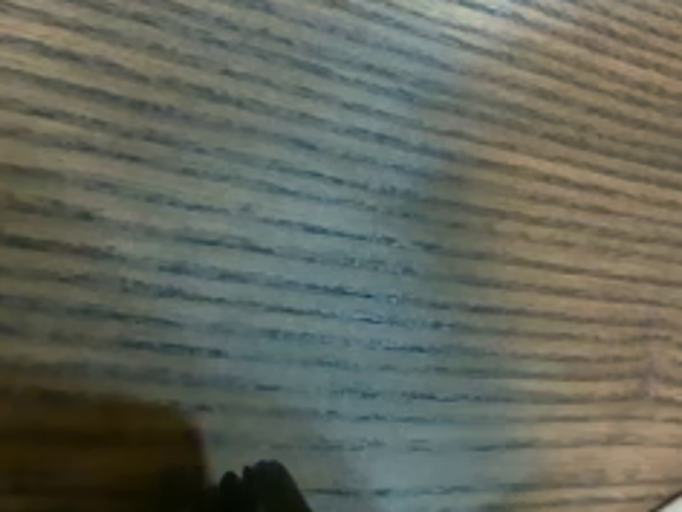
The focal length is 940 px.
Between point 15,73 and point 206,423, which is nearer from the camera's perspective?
point 15,73

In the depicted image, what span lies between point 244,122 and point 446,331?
0.126ft

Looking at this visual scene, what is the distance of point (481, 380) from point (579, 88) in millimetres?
38

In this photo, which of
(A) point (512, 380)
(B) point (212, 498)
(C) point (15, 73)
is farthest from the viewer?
(A) point (512, 380)

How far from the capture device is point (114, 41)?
0.270 ft

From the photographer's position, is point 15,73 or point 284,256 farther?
point 284,256

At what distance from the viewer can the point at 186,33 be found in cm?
8.6

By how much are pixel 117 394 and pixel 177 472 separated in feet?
0.04

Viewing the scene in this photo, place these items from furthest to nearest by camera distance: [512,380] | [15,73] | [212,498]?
[512,380] > [212,498] > [15,73]

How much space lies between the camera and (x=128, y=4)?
0.08 m

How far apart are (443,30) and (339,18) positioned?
14 mm

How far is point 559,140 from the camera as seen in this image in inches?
4.58

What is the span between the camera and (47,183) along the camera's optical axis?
8.2 cm

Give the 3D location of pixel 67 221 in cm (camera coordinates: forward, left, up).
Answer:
(8.5, 2.5, 0.3)

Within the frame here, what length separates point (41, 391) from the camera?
8.8 cm

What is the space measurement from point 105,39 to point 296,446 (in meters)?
0.05

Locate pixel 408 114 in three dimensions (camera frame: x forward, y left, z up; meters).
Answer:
(0.103, -0.007, 0.015)

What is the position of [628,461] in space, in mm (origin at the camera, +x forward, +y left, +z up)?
(141, -40, -29)

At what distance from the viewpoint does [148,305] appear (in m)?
0.09

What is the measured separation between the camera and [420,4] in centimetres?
10.0

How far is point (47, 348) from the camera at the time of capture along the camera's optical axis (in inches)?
3.42
